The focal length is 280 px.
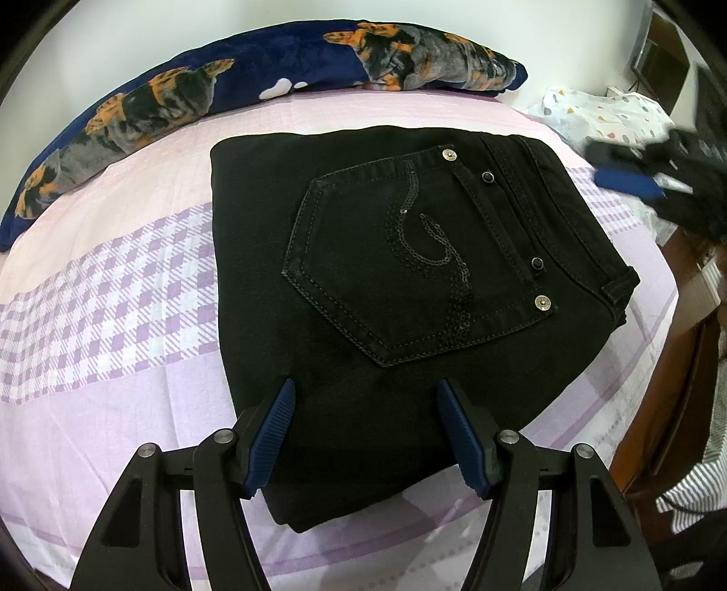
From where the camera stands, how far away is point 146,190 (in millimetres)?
209

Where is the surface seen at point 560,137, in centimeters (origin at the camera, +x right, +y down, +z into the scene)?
(53.1, -45.7, 50.4)

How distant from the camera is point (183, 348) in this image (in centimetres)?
13.9

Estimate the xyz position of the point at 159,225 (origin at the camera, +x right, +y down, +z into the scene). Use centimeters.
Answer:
(-17.7, -7.0, 18.6)

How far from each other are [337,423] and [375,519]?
0.188 ft

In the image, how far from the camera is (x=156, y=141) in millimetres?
261

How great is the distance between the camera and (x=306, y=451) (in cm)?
10.5

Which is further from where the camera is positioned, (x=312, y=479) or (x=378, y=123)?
(x=378, y=123)

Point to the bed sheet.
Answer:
(114, 318)

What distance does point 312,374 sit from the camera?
0.119 metres

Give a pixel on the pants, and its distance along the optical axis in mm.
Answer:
[409,282], 135 mm

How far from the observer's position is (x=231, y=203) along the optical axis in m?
0.146

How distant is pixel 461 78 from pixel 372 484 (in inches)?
23.31

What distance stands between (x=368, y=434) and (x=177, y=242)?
0.193 meters

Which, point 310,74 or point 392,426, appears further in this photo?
point 310,74

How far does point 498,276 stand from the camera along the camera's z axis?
5.49 inches

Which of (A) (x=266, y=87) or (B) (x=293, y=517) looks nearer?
(B) (x=293, y=517)

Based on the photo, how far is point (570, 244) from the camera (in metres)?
0.147

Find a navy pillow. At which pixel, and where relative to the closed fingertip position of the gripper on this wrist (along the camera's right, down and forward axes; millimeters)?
(273,87), offset (-127, -345, 158)
